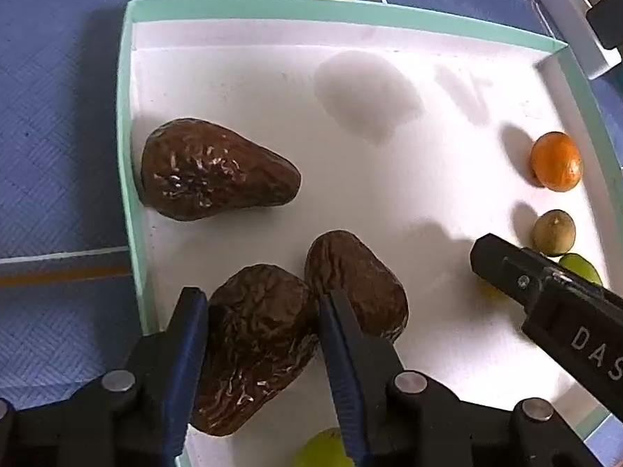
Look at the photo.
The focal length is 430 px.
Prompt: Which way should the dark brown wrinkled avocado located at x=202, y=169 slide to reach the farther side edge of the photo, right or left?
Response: right

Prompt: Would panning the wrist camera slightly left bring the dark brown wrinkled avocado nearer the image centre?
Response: yes

